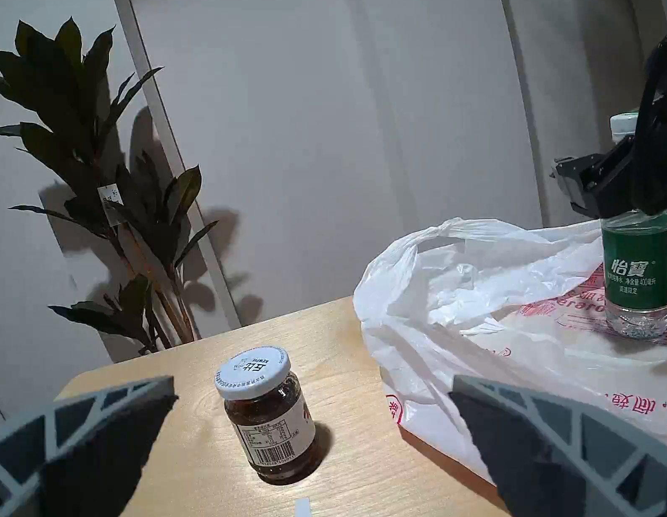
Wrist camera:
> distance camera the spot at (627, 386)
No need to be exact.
~28 centimeters
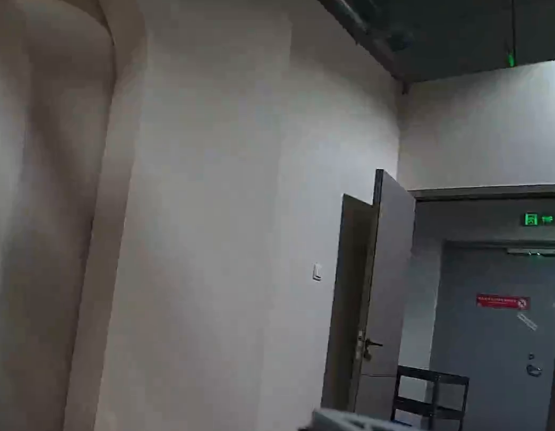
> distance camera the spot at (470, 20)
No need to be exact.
~555 centimeters
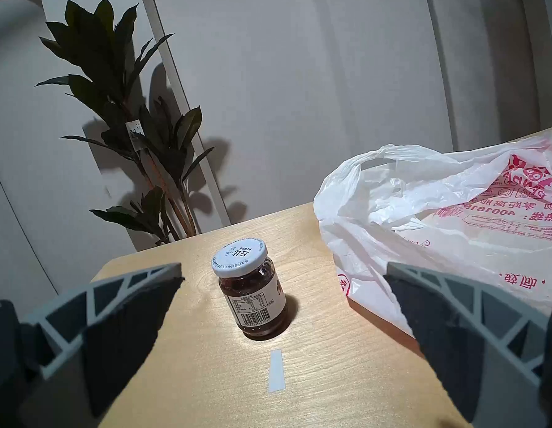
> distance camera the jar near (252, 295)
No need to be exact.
~29 centimeters
